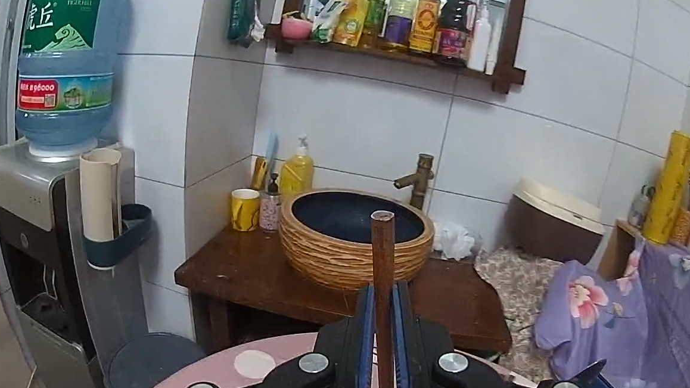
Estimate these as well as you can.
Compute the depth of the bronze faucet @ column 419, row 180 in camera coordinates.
40.4 inches.
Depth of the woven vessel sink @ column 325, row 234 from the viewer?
39.0 inches.
